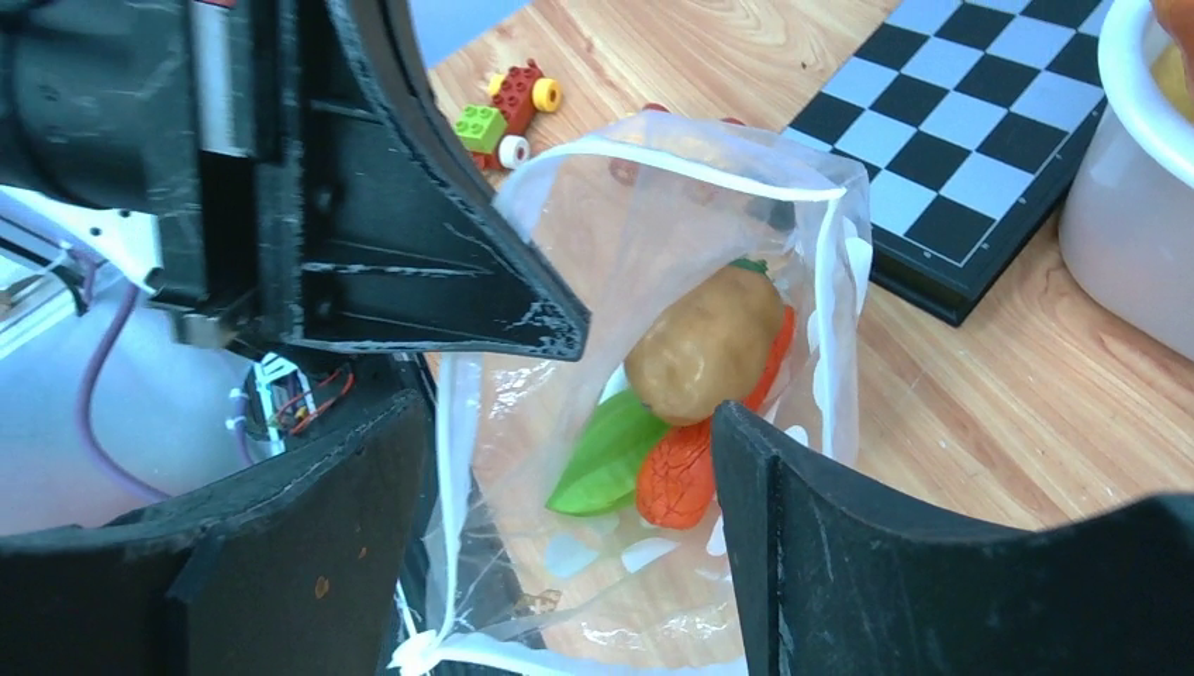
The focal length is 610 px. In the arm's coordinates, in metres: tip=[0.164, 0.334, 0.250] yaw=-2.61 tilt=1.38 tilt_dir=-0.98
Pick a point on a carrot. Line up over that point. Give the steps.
Carrot: at (673, 492)
Spot straight below the gripper: (678, 524)
Offset right in the image ≈ 0.000 m
Offset up in the image ≈ 0.013 m
Image right, in the arm's axes = (cos(yaw), sin(yaw)) = (cos(-2.61), sin(-2.61)) = (-0.862, -0.507)
Image up, in the arm's axes = (-sin(yaw), cos(yaw)) = (0.507, -0.862)
Move = offset right * image right + offset up * image up = 0.000 * (-0.862, -0.507) + 0.013 * (0.507, -0.862) = (0.007, -0.011) m
Target = tip + move = (0.164, 0.334) + (0.007, -0.011) = (0.171, 0.323) m
Distance to move = sqrt(0.007^2 + (-0.011)^2) = 0.013 m
Lined up before the move (within 0.02 m)? 0.013 < 0.02, so yes
